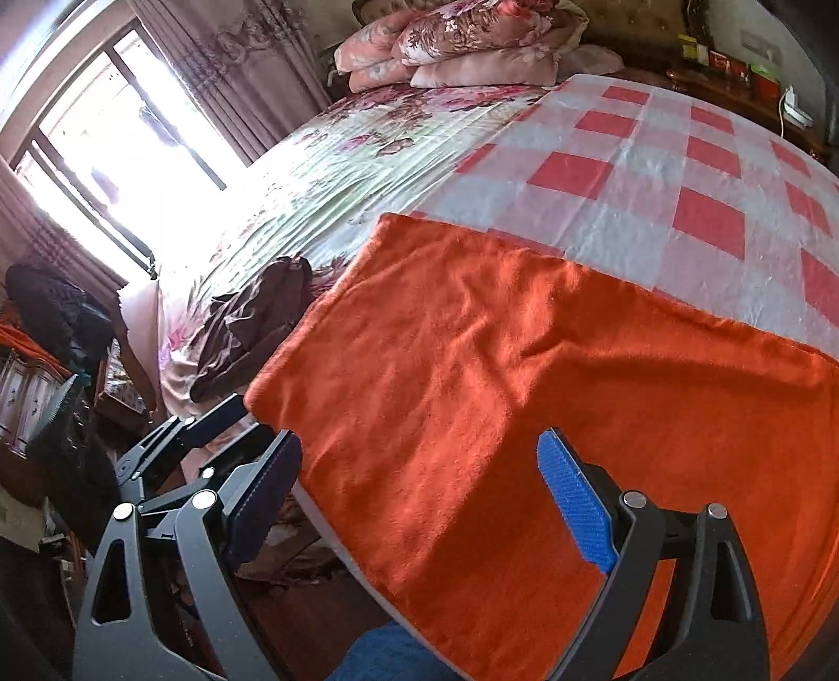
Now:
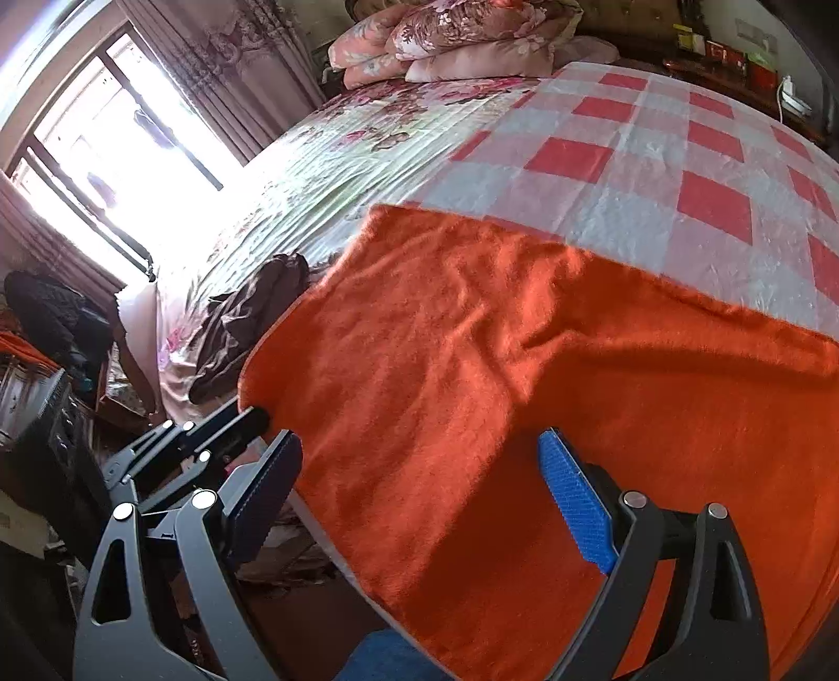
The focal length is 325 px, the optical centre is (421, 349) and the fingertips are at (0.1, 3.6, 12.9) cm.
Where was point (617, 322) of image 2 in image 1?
[611, 334]
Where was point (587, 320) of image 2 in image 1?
[582, 331]
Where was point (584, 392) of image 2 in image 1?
[580, 398]
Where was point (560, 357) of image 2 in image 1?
[556, 365]
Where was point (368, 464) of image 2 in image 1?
[375, 462]
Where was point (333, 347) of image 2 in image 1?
[341, 350]
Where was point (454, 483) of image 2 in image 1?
[456, 480]
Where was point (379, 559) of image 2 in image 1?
[385, 551]
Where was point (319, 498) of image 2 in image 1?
[326, 493]
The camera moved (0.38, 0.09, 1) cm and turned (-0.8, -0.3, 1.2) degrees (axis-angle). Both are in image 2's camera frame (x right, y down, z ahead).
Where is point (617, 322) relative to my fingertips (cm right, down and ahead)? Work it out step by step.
Match in image 1: (611, 334)
Lens distortion: too large to triangulate
Estimated depth ≈ 11.5 cm
Right of the camera ≈ 8.0 cm
Down from the camera ≈ -1.1 cm
From the fingertips = (right, down, depth) - fingertips = (8.0, -1.1, 11.5) - (0.1, 3.6, 12.9) = (7.9, -4.7, -1.4) cm
Would the fingertips close on that exact spot? no
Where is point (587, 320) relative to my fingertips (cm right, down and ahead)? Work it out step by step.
Match in image 1: (582, 331)
Lens distortion: too large to triangulate
Estimated depth ≈ 12.0 cm
Right of the camera ≈ 6.8 cm
Down from the camera ≈ -1.2 cm
From the fingertips = (right, down, depth) - fingertips = (6.8, -1.2, 12.0) - (0.1, 3.6, 12.9) = (6.7, -4.8, -0.9) cm
Would the fingertips close on that exact spot? no
